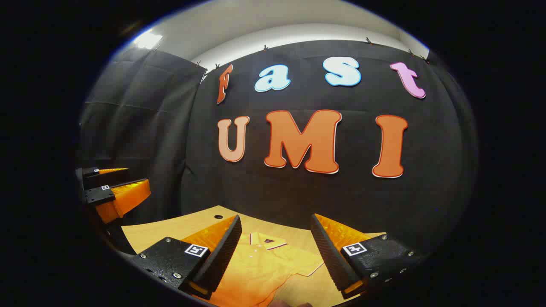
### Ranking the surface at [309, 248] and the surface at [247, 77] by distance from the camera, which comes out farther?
surface at [247, 77]

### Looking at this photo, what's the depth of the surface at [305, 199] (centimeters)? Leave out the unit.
61.3

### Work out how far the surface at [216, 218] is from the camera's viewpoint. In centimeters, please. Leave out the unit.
66.4

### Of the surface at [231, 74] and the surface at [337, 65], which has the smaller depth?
surface at [337, 65]

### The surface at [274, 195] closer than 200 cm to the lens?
Yes.

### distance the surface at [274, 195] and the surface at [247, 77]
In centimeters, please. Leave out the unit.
77.9

